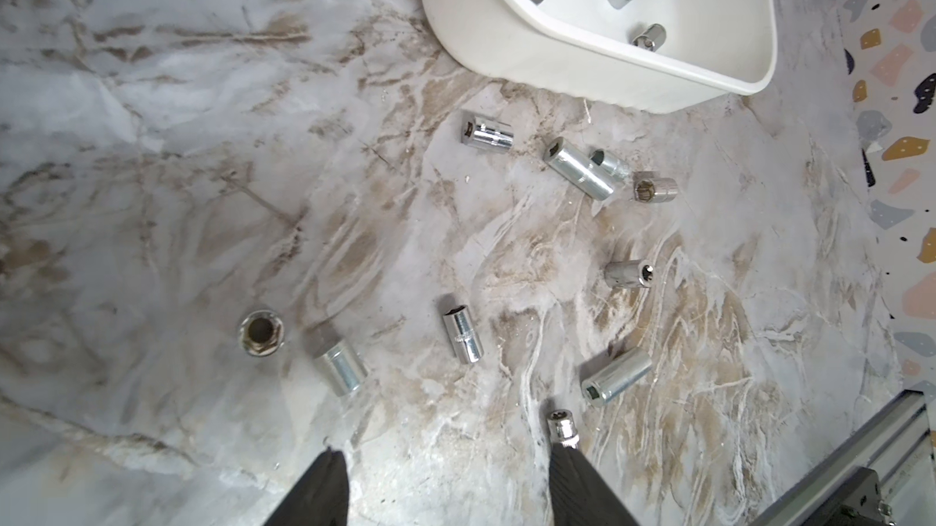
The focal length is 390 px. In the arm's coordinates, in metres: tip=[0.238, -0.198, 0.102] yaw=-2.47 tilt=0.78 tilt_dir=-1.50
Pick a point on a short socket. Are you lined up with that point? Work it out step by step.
Short socket: pixel (626, 274)
Spot straight below the gripper: (350, 395)
Gap right in the picture ≈ 0.164 m
Gap up in the picture ≈ 0.056 m
Picture right, in the arm's axes = (cos(yaw), sin(yaw)) = (cos(-2.47), sin(-2.47)) = (-0.783, -0.622)
Picture up, in the arm's axes = (-sin(yaw), cos(yaw)) = (0.622, -0.783)
Move = gap right · picture right + gap up · picture up = 0.164 · (-0.783, -0.622) + 0.056 · (0.622, -0.783) = (-0.094, -0.146) m
New position = tip + move = (0.238, -0.198) + (-0.094, -0.146) = (0.144, -0.344) m
Distance to move = √((-0.094)² + (-0.146)²) = 0.174 m
Lined up (within 0.02 m)? 0.174 ≥ 0.02, so no
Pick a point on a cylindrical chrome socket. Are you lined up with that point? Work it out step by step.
Cylindrical chrome socket: pixel (629, 367)
Spot straight below the gripper: (350, 395)
Gap right in the picture ≈ 0.166 m
Gap up in the picture ≈ 0.003 m
Picture right, in the arm's axes = (cos(yaw), sin(yaw)) = (cos(-2.47), sin(-2.47)) = (-0.783, -0.622)
Picture up, in the arm's axes = (-sin(yaw), cos(yaw)) = (0.622, -0.783)
Move = gap right · picture right + gap up · picture up = 0.166 · (-0.783, -0.622) + 0.003 · (0.622, -0.783) = (-0.128, -0.106) m
New position = tip + move = (0.238, -0.198) + (-0.128, -0.106) = (0.110, -0.304) m
Distance to move = √((-0.128)² + (-0.106)²) = 0.166 m
Lined up (within 0.02 m)? 0.166 ≥ 0.02, so no
